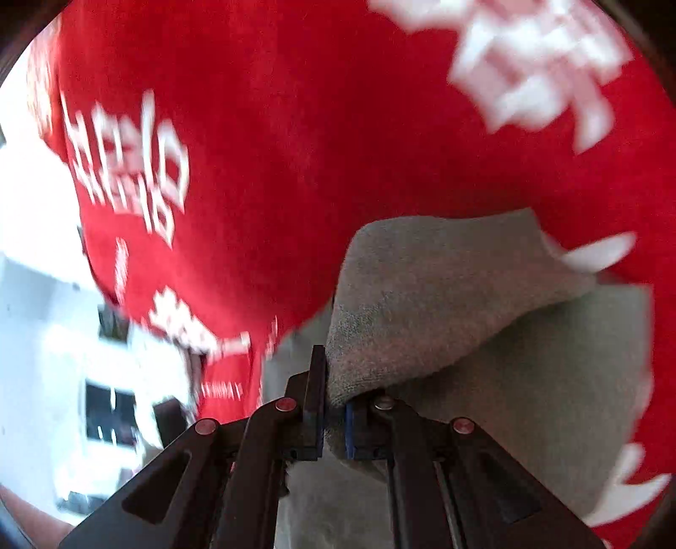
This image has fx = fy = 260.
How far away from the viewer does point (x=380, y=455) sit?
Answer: It's roughly 6.7 centimeters from the lens.
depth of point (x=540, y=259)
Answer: 9.9 centimeters or so.
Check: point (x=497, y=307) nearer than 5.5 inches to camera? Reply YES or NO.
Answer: YES
